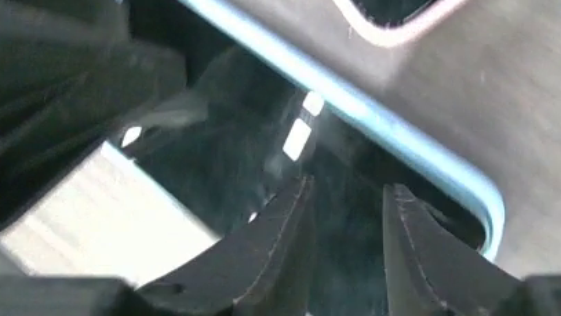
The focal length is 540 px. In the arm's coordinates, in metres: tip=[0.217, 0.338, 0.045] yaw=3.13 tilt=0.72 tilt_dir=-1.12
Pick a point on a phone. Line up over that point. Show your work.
Phone: at (263, 115)
Where the gripper would land: (378, 169)
Error right in the image ≈ -0.041 m
Error up in the image ≈ 0.016 m
Image right, in the arm's axes = (cos(yaw), sin(yaw)) = (cos(3.13), sin(3.13)) = (-1.000, 0.012)
Image up, in the arm's axes = (-sin(yaw), cos(yaw)) = (-0.012, -1.000)
Move = error right × image right + error up × image up = -0.041 × (-1.000, 0.012) + 0.016 × (-0.012, -1.000) = (0.041, -0.016) m
New position = tip + move = (0.217, 0.338) + (0.041, -0.016) = (0.258, 0.322) m
Length of the move = √(0.041² + (-0.016)²) = 0.044 m
Lined up already (within 0.02 m)? 0.044 ≥ 0.02, so no
